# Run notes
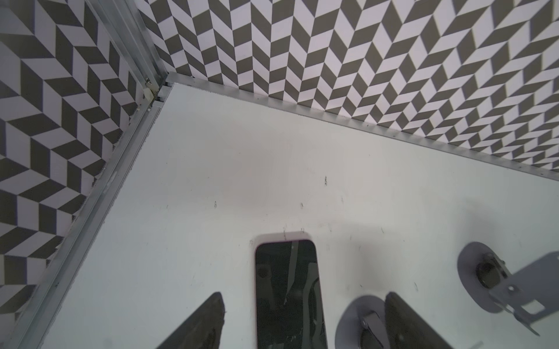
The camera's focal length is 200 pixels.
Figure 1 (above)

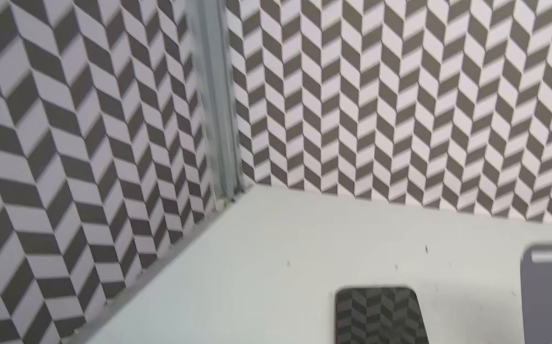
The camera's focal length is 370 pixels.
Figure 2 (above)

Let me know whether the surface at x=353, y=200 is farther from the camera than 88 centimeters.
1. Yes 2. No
2.
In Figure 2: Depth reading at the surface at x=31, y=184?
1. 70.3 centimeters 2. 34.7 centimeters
2.
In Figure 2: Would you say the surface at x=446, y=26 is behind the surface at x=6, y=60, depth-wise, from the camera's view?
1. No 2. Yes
2.
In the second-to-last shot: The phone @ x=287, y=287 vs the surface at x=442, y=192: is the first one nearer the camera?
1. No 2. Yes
2.
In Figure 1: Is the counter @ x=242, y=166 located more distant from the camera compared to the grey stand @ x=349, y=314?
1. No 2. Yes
2.
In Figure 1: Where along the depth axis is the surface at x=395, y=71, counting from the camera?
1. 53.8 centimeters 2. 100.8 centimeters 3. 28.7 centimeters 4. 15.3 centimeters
3.
